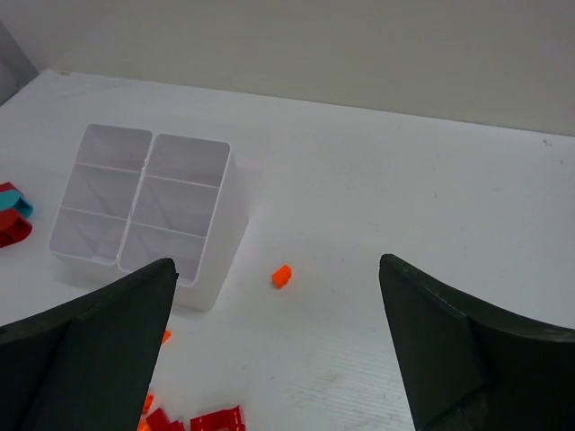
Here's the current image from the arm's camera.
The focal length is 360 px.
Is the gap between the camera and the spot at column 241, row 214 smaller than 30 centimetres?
No
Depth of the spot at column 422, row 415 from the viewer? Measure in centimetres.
Approx. 10.3 centimetres
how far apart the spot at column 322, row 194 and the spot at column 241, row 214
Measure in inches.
Approx. 4.9 inches
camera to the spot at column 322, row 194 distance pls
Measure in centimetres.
Approx. 50.7 centimetres
